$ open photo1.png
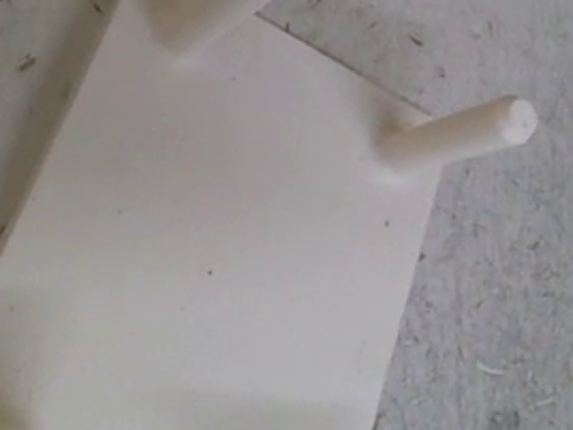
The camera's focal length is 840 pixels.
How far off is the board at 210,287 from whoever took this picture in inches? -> Roughly 9.6 in
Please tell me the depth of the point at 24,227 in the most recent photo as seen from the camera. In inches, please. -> Roughly 9.0 in
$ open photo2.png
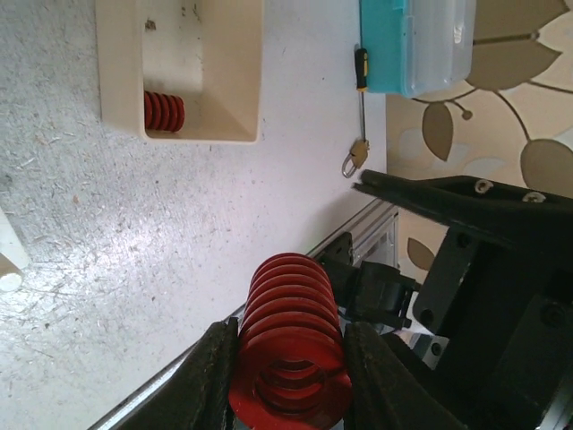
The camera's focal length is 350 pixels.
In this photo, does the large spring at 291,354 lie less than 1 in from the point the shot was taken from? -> No
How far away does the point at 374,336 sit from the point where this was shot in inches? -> Roughly 3.2 in
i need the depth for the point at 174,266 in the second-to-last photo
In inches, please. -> Roughly 9.5 in
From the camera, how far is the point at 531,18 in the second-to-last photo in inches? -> Roughly 13.0 in
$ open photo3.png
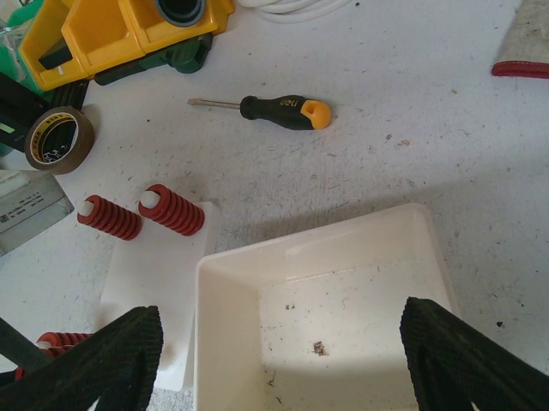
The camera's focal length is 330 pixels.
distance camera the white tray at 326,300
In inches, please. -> Roughly 9.5 in
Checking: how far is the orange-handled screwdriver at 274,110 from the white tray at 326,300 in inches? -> Roughly 6.8 in
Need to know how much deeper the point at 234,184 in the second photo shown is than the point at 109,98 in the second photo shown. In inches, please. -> Roughly 5.5 in
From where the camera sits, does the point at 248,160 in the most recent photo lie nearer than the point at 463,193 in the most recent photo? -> No
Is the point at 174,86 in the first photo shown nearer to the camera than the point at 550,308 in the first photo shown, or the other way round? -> The point at 174,86 in the first photo shown
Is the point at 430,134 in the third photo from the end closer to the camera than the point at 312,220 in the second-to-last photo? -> Yes
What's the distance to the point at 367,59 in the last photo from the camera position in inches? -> Roughly 12.3 in
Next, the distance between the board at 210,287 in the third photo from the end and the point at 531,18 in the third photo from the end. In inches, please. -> Roughly 7.1 in
